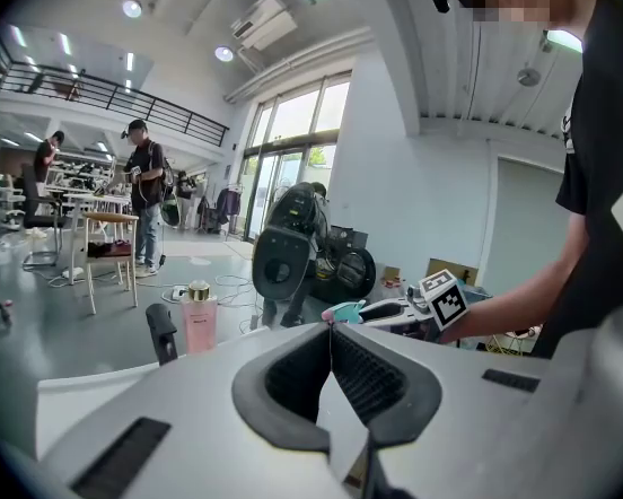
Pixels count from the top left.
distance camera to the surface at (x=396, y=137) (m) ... 2.2
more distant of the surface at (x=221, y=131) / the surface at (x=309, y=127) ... surface at (x=221, y=131)
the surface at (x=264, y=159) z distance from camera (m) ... 4.4
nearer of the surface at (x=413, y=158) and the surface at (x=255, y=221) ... surface at (x=413, y=158)
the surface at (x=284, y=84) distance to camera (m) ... 3.8
